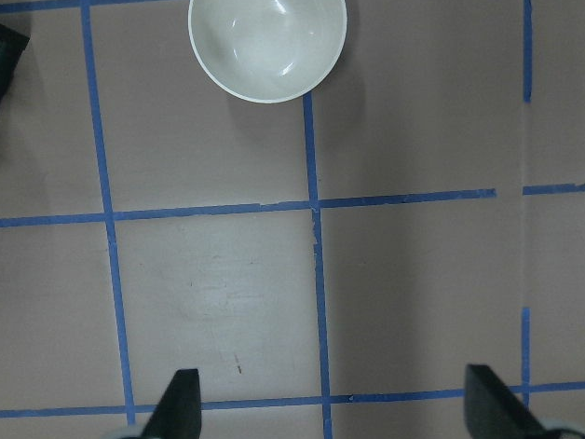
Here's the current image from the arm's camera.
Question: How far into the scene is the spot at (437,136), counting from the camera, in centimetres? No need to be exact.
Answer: 48 centimetres.

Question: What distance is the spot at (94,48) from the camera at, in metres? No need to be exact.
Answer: 0.48 metres.

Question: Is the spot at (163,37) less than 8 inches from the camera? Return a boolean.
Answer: False

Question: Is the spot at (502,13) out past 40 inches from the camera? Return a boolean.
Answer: False

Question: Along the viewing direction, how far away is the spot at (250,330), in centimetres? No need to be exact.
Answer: 52 centimetres.

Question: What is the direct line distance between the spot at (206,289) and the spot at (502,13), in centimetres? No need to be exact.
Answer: 45 centimetres.

